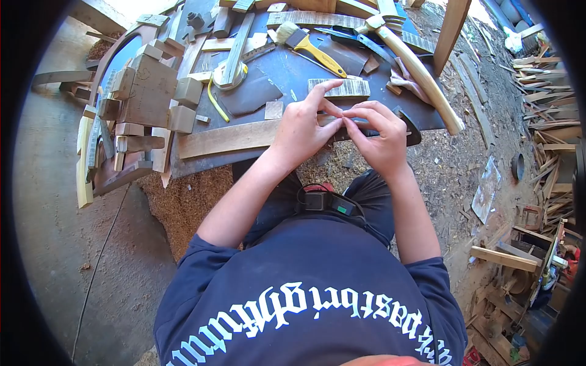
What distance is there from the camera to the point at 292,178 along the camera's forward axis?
1.752 ft

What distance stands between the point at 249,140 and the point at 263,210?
22.4 cm

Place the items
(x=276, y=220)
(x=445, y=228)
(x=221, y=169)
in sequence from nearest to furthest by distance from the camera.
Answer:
1. (x=276, y=220)
2. (x=221, y=169)
3. (x=445, y=228)

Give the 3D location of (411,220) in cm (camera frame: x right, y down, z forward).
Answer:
(19.6, 6.0, 28.9)

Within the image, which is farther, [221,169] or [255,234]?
[221,169]

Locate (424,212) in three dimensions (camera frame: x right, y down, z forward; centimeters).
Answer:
(22.4, 4.7, 28.7)

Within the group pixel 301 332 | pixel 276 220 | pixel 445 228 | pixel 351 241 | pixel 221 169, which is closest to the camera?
pixel 301 332

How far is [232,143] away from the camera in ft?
1.080

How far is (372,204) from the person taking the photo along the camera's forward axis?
0.572 metres

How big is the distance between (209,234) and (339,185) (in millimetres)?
874

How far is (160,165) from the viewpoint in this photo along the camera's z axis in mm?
338

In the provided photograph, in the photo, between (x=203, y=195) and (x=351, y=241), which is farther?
(x=203, y=195)

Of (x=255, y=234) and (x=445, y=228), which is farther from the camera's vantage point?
(x=445, y=228)

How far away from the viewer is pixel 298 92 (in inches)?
12.67

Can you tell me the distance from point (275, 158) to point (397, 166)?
0.607ft

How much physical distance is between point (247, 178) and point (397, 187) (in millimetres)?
243

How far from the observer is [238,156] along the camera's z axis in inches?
13.46

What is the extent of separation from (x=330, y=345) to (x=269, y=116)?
34.6 cm

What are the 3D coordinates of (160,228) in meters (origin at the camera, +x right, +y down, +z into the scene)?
(-0.985, 0.290, 1.022)

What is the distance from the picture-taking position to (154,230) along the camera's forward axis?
987 mm

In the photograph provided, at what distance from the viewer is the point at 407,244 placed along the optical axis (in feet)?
1.018

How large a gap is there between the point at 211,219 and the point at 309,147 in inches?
8.08

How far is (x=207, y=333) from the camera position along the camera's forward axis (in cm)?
13.1
